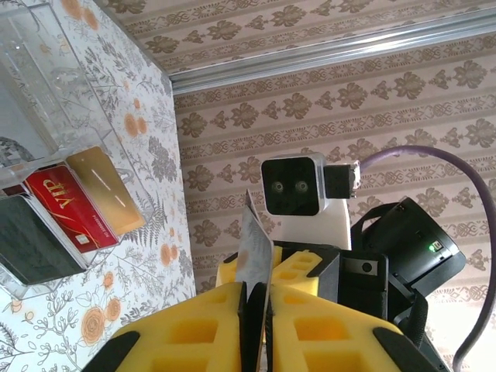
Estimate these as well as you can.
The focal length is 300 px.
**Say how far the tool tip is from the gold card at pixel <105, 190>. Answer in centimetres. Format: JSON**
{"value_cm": 22.0}

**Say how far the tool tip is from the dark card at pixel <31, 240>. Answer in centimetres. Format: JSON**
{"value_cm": 22.5}

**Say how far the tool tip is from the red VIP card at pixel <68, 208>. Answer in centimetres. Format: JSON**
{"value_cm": 22.5}

